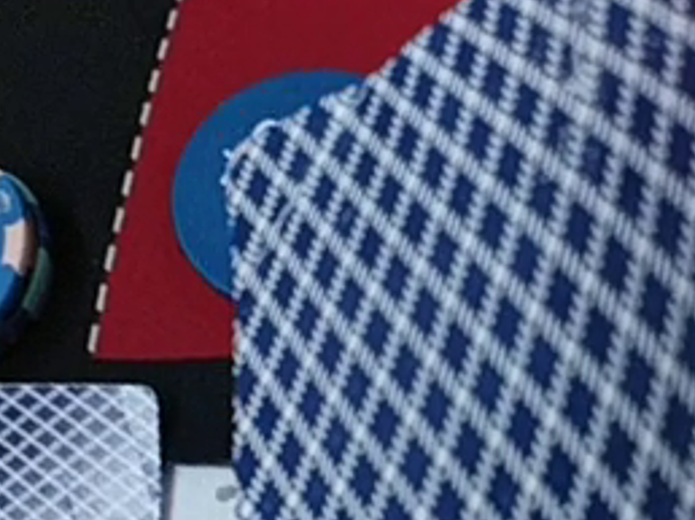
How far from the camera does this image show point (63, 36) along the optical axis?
7.33 inches

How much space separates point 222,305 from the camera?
157 mm

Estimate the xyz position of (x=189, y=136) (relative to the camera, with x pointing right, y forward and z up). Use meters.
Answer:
(-0.030, 0.172, 0.023)

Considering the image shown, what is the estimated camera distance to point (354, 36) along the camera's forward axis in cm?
17.9

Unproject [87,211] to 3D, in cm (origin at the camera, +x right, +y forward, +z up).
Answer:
(-4.9, 16.8, 0.9)

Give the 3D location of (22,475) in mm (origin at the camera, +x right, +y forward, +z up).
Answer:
(-57, 150, -35)

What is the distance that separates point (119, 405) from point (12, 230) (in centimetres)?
3.5

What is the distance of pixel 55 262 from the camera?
0.539 feet

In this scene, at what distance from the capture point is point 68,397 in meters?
0.15

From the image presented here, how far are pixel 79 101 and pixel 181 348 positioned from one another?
58 millimetres

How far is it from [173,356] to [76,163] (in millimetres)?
45

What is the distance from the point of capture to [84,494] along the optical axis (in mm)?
148

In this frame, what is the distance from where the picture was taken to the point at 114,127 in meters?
0.17

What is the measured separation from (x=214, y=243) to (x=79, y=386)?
33mm

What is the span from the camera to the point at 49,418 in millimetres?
151

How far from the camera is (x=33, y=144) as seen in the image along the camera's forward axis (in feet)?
0.58
